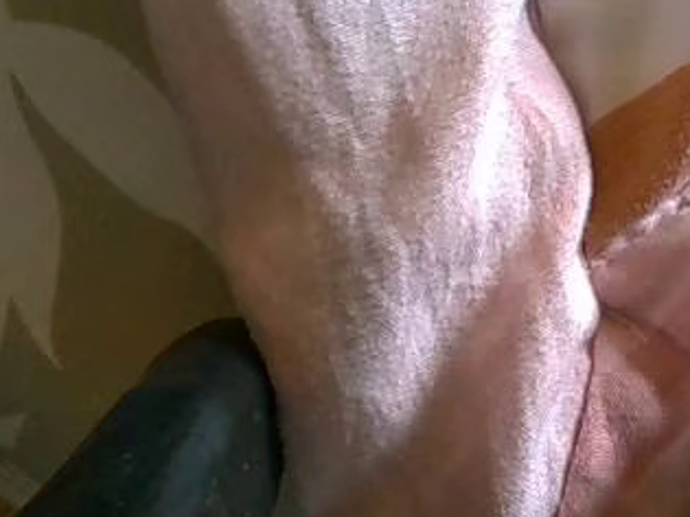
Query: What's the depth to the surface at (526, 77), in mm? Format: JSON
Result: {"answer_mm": 92}
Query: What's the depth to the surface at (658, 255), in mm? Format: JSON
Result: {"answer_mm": 91}
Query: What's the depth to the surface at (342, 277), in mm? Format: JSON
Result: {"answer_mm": 81}
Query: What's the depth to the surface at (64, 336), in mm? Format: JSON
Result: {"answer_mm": 111}
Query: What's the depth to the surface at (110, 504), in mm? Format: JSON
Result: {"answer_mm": 63}
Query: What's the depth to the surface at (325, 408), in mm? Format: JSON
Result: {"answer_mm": 84}
